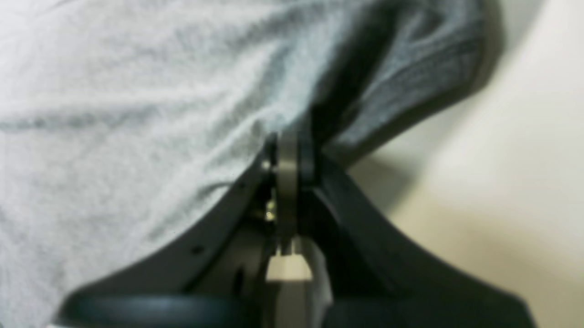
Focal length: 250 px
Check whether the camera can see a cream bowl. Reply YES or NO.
NO

Distance, the surface at (350, 239) to the surface at (32, 288), in centimetres? Number only.
27.6

